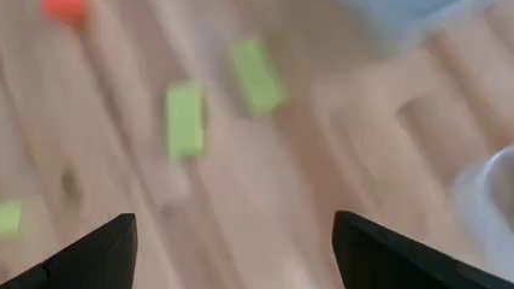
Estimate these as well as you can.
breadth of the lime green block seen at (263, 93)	3.3 cm
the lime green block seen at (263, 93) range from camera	34.0 cm
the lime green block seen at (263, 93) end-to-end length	6.5 cm
